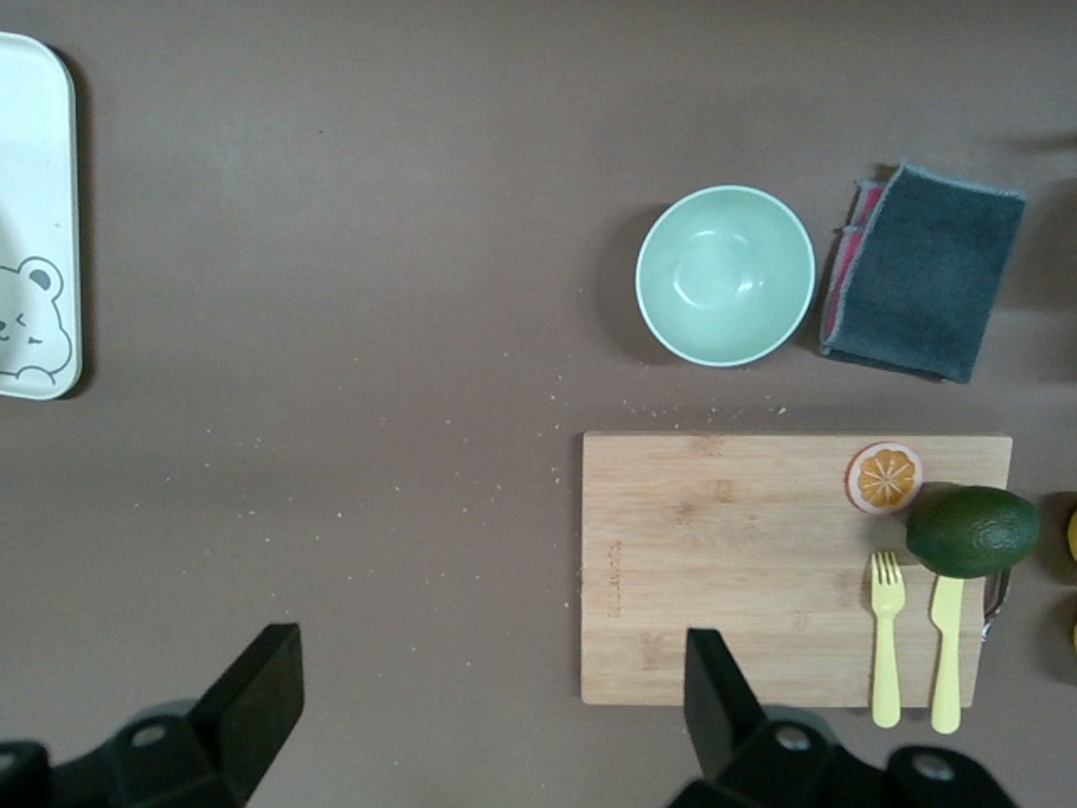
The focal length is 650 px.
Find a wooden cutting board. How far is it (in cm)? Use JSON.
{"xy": [731, 534], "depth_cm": 51.3}
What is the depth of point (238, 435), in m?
0.525
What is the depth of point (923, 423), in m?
0.503
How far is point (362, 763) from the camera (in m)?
0.589
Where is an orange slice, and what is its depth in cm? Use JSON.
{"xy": [884, 478], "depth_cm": 49.7}
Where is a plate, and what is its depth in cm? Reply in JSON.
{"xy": [39, 177], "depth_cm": 48.3}
